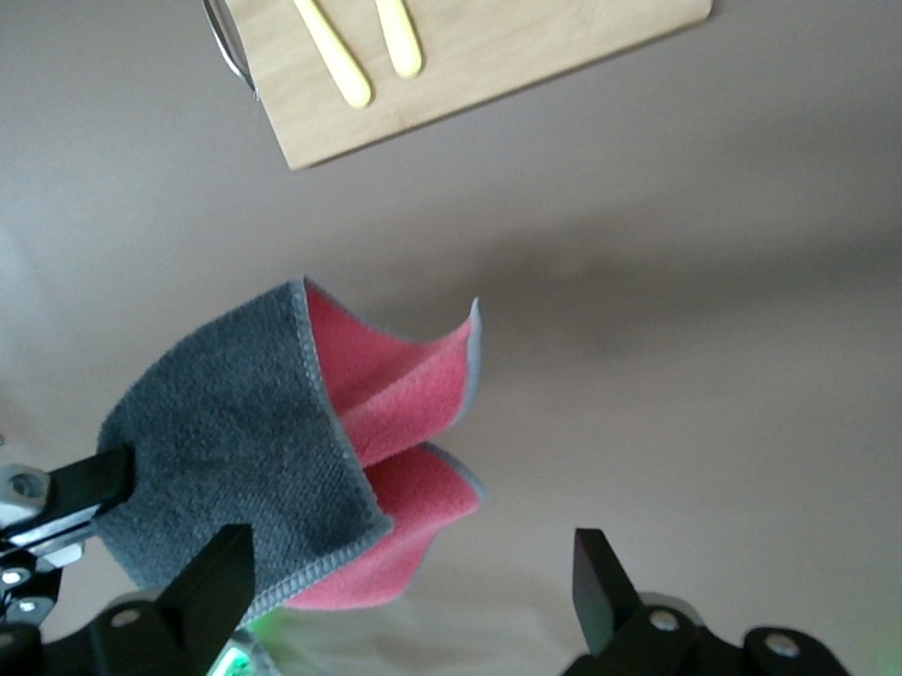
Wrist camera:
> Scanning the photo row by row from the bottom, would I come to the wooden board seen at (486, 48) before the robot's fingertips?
No.
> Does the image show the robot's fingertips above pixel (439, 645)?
Yes.
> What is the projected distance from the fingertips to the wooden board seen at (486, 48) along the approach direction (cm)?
24cm.
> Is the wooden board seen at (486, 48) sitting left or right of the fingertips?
Right.
